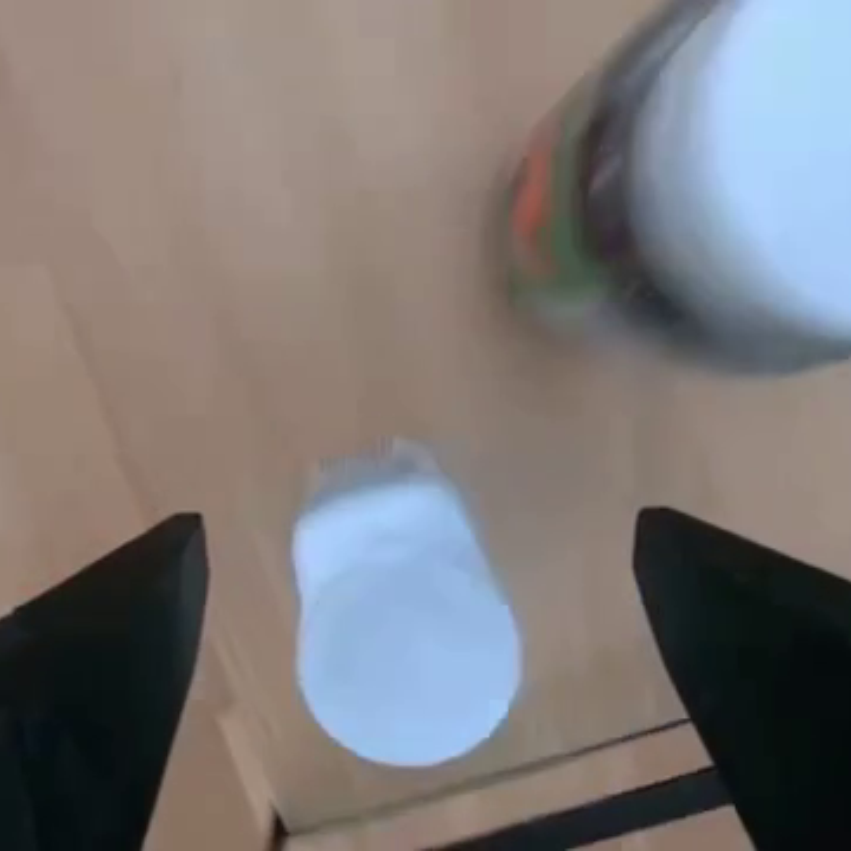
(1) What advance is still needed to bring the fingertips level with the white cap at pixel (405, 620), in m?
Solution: about 0.024 m
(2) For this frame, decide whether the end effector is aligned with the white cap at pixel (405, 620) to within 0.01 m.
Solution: no
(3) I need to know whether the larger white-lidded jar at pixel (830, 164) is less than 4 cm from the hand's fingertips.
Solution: no
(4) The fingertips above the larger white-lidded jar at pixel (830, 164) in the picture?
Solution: no
